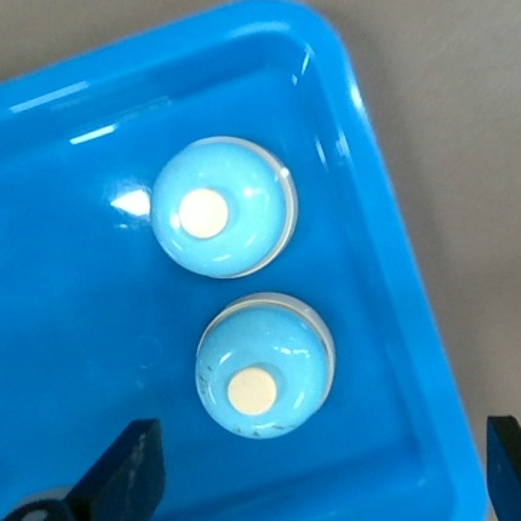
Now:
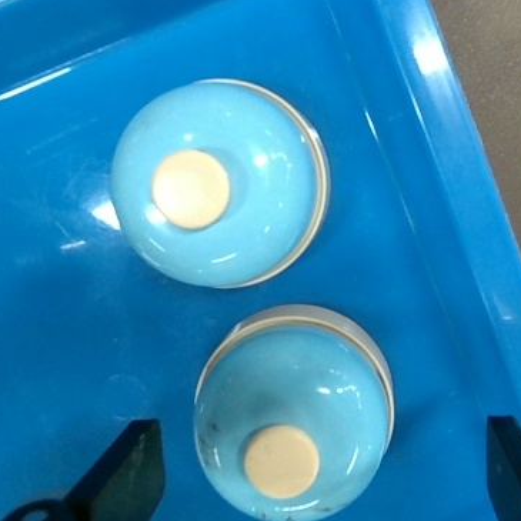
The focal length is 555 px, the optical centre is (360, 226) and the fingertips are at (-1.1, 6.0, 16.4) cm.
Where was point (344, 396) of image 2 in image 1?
[298, 355]
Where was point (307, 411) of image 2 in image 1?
[272, 361]
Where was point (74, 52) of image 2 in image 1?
[129, 109]
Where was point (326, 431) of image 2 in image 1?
[283, 375]
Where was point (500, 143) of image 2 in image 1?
[416, 187]
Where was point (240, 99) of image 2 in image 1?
[237, 154]
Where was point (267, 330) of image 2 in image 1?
[248, 308]
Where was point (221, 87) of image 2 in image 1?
[226, 146]
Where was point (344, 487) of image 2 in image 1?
[294, 413]
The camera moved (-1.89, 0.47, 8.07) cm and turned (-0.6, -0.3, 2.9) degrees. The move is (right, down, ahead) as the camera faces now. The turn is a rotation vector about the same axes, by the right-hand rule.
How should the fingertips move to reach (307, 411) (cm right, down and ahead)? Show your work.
Match in image 1: (272, 361)
Lens distortion: small
With the camera's turn undone = (272, 361) rotated by (0.6, 0.3, -2.9) degrees = (282, 359)
Shift in y = 359 - 411 = -52 px
Pixels from centre = 359 - 226 = 133 px
Depth = (focal length · move down - pixels from centre · move ahead) / shift = (555 · 0.47 - 133 · 8.07) / (-52) = (260.85 - 1073.31) / (-52) = -812.46 / (-52) = 15.6 cm
Right of the camera = (x - centre x) · depth / focal length = (307 - 360) · 15.6 / 555 = -1.5 cm
Down from the camera = (y - centre y) · depth / focal length = (411 - 226) · 15.6 / 555 = 5.2 cm
Offset = (right, down, depth) - fingertips = (-1.5, 5.2, 15.6) - (-1.1, 6.0, 16.4) = (-0.4, -0.8, -0.8) cm
Is that point where the fingertips would close? yes
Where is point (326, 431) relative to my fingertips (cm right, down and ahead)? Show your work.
Match in image 1: (283, 375)
Lens distortion: small
With the camera's turn undone = (283, 375) rotated by (0.6, 0.3, -2.9) degrees = (294, 372)
Shift in y = 372 - 431 = -59 px
Pixels from centre = 372 - 226 = 146 px
Depth = (focal length · move down - pixels from centre · move ahead) / shift = (555 · 0.47 - 146 · 8.07) / (-59) = (260.85 - 1178.22) / (-59) = -917.37 / (-59) = 15.5 cm
Right of the camera = (x - centre x) · depth / focal length = (326 - 360) · 15.5 / 555 = -0.9 cm
Down from the camera = (y - centre y) · depth / focal length = (431 - 226) · 15.5 / 555 = 5.7 cm
Offset = (right, down, depth) - fingertips = (-0.9, 5.7, 15.5) - (-1.1, 6.0, 16.4) = (0.2, -0.3, -0.9) cm
Is that point where the fingertips would close? yes
